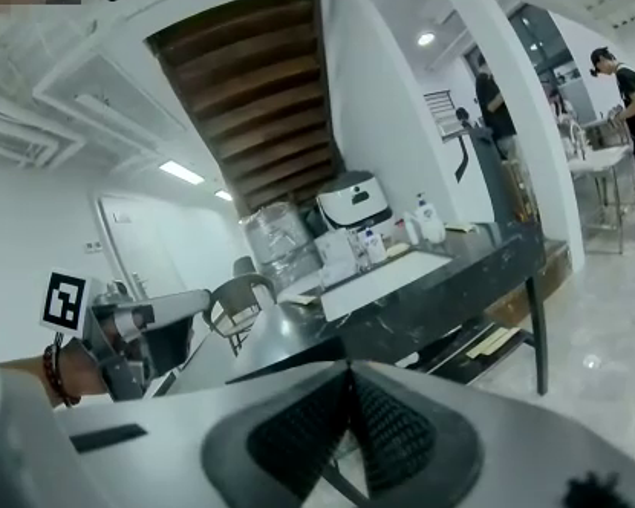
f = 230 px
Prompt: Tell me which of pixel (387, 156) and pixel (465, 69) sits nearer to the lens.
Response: pixel (387, 156)

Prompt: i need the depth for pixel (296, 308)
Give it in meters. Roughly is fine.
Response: 0.9

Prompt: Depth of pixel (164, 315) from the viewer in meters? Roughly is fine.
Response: 0.2

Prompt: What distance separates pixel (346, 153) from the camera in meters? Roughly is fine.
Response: 2.7

